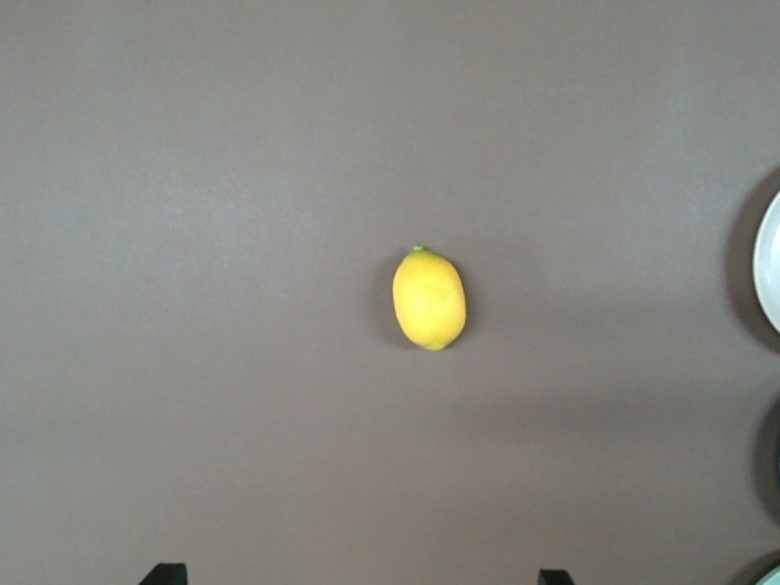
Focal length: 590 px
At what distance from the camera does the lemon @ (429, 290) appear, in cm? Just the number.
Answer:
50.4
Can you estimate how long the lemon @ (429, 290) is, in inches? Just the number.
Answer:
3.4
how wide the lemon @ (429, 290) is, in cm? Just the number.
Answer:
6.1
